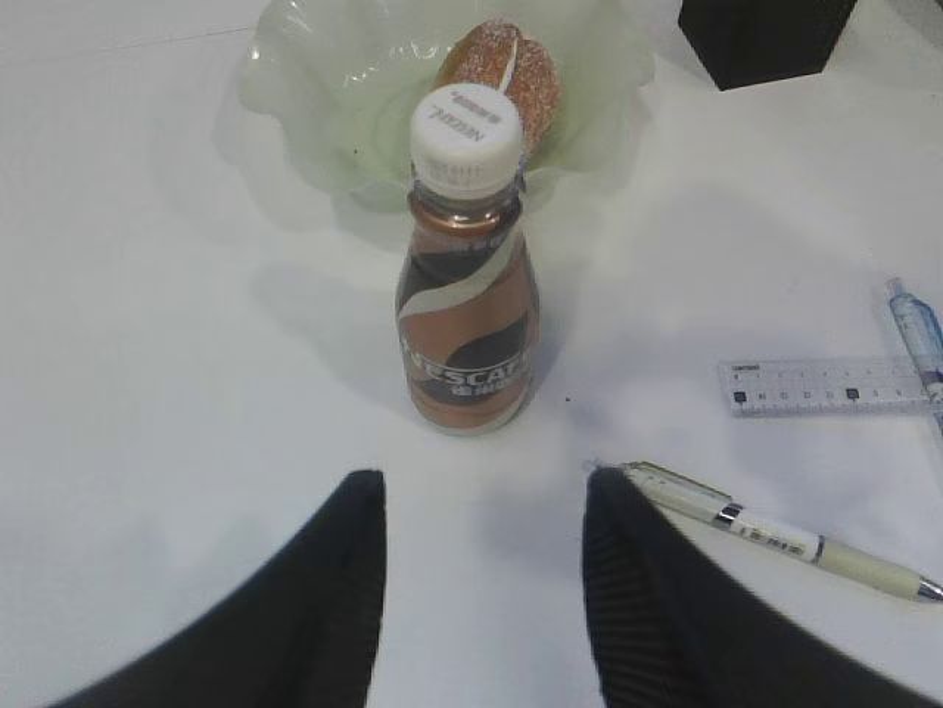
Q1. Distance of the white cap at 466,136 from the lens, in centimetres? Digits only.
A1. 20.1

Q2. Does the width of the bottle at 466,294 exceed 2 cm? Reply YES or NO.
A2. YES.

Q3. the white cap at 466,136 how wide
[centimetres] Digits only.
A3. 3.1

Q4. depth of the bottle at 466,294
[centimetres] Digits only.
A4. 24.4

